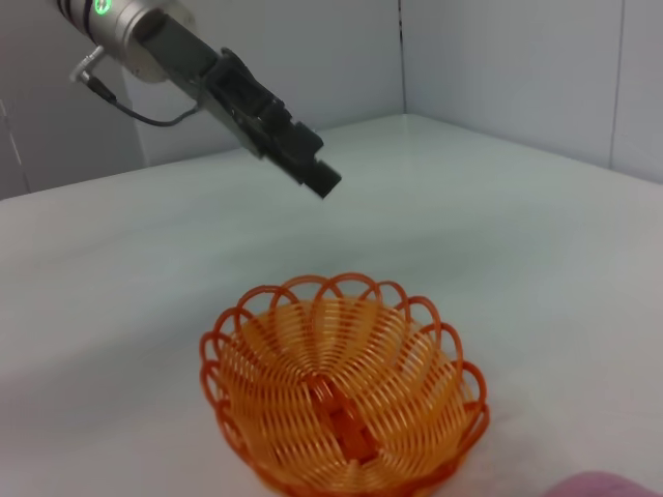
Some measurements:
**Depth to the surface at (3, 262), please. [metres]**
0.574

**Does the gap between the lens and the surface at (369, 362) exceed 0.83 metres?**
no

**Estimate depth: the surface at (551, 260). [metres]**
0.458

